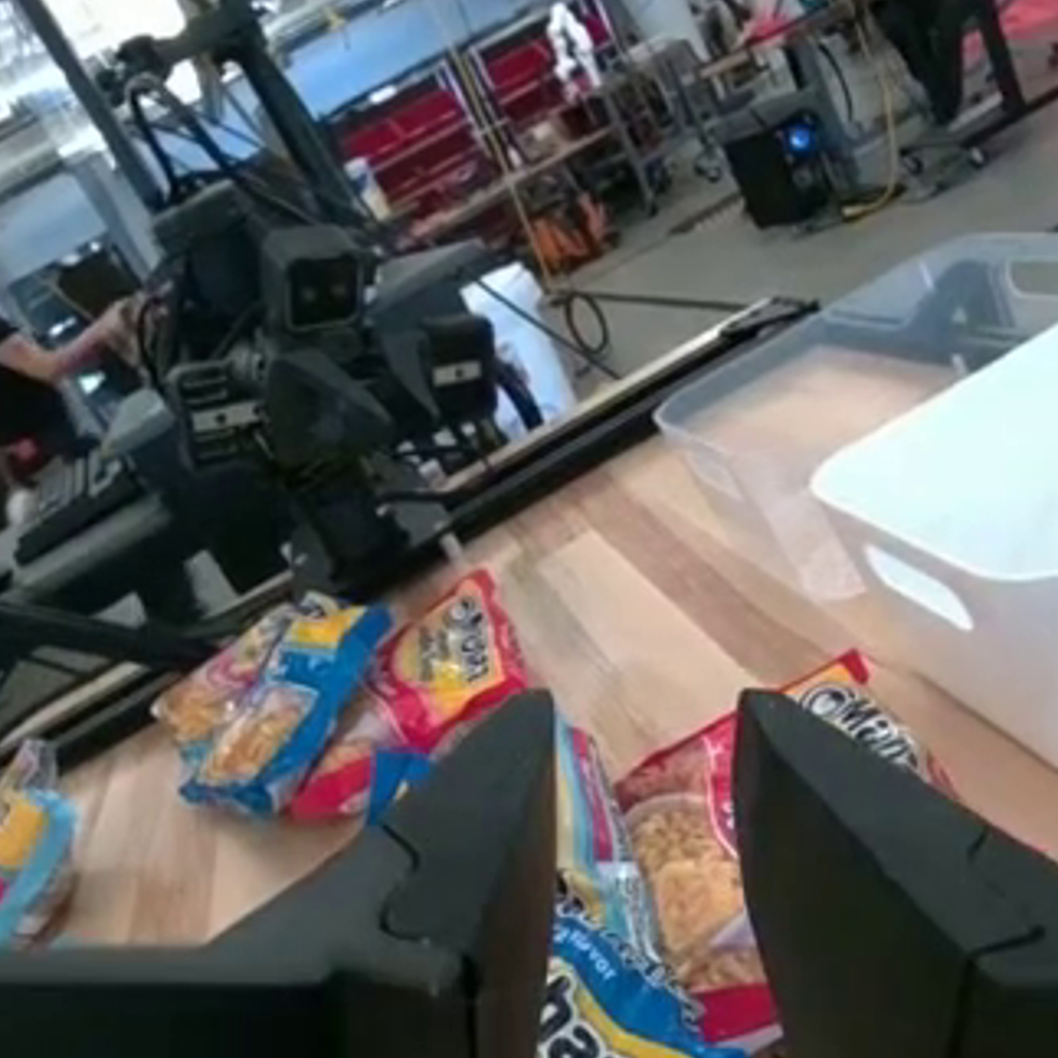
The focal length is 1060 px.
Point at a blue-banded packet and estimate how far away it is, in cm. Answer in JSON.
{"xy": [247, 777], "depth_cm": 49.5}
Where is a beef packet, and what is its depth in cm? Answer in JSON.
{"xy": [676, 791], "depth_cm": 33.4}
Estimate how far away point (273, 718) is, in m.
0.511
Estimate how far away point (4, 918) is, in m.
0.524
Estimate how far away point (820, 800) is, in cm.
7.8
